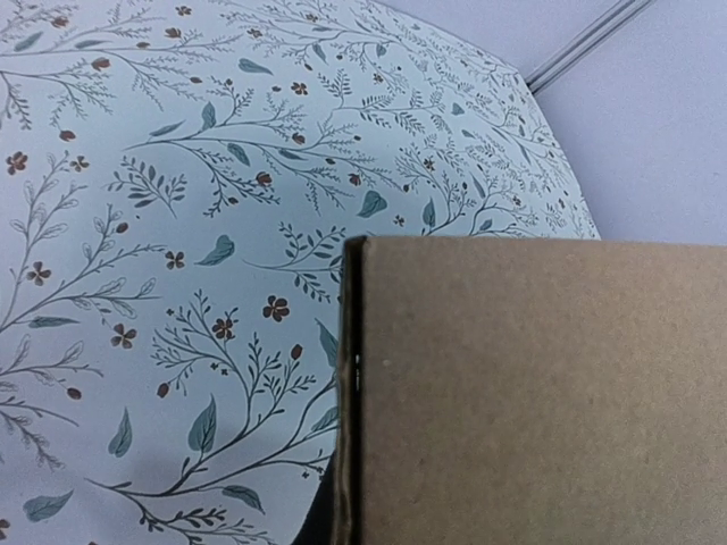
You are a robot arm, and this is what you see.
Q1. How long would a straight line from the spot at pixel (307, 387) to the spot at pixel (251, 293) be? I need it in metres. Digits only.
A1. 0.066

Q2. farther from camera: the spot at pixel (167, 476) or the spot at pixel (235, 435)?
A2. spot at pixel (235, 435)

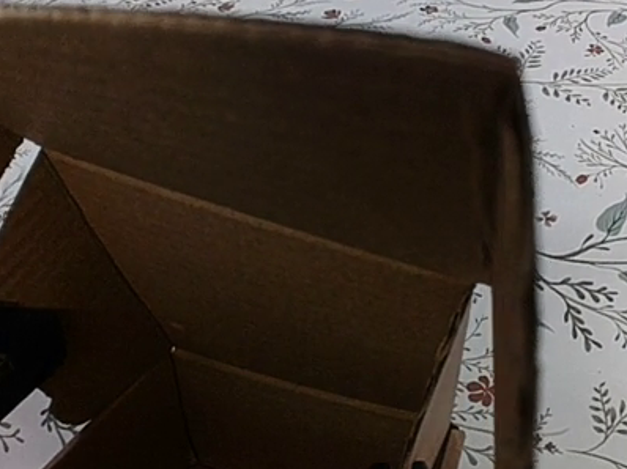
Q3. How long would a straight line from the spot at pixel (248, 173) to the spot at pixel (219, 142) be? I need it in metres. Digits only.
A3. 0.010

Q4. farther from camera: the spot at pixel (156, 170) or the spot at pixel (219, 142)?
A4. spot at pixel (156, 170)

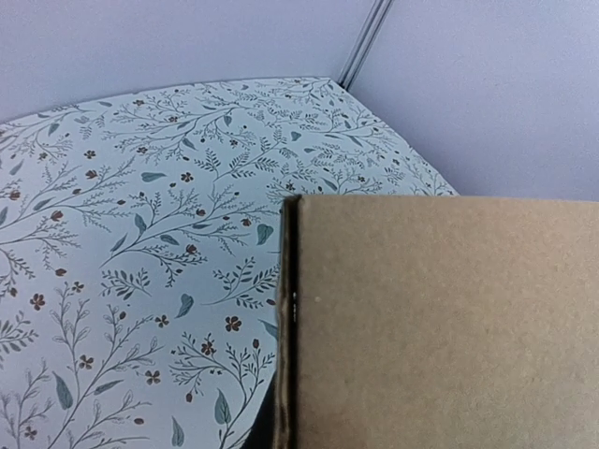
Q5. How long would a straight line from the spot at pixel (204, 78) to the spot at pixel (371, 85) be? I need it in metres. Digits only.
A5. 0.434

Q6. farther from camera: the spot at pixel (371, 85) or the spot at pixel (226, 109)?
A6. spot at pixel (371, 85)

